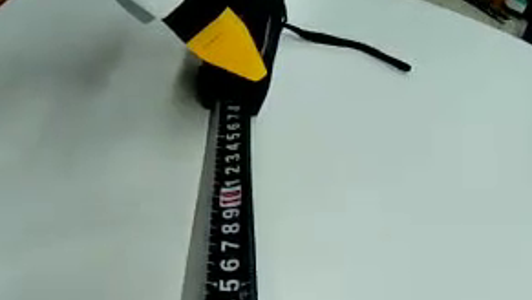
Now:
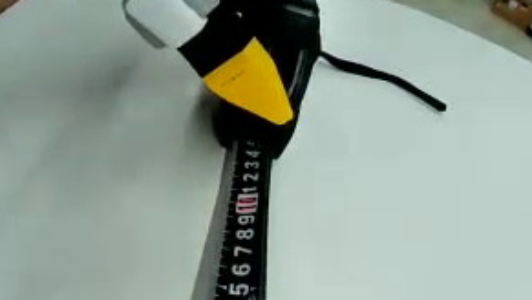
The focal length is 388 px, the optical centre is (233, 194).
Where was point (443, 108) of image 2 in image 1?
[408, 69]
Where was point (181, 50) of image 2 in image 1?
[166, 20]
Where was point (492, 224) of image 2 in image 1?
[461, 164]
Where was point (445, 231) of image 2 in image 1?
[415, 170]
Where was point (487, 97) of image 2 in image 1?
[452, 59]
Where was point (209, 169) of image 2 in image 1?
[196, 127]
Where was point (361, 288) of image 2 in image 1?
[340, 218]
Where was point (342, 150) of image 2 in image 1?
[315, 107]
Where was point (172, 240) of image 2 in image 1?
[168, 186]
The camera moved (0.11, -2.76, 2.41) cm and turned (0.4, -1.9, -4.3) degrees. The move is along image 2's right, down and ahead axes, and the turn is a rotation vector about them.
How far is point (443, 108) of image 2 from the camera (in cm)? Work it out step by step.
Same point in image 1: (408, 69)
Lens distortion: too large to triangulate
Estimated depth ≈ 29.1 cm
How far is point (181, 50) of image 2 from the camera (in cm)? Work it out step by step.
Same point in image 1: (166, 20)
Lens distortion: too large to triangulate
Estimated depth ≈ 16.9 cm
